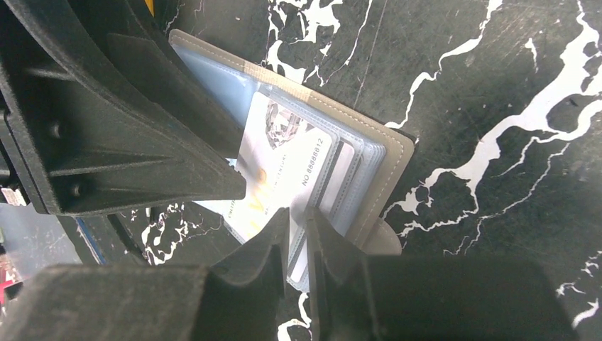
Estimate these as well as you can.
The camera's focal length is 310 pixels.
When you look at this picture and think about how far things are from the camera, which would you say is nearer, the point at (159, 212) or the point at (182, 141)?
The point at (182, 141)
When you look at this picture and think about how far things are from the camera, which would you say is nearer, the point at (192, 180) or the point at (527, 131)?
The point at (527, 131)
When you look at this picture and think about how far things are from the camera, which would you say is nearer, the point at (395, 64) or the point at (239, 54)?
The point at (395, 64)
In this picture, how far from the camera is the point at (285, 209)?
About 13.8cm
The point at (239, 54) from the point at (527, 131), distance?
About 14.6cm
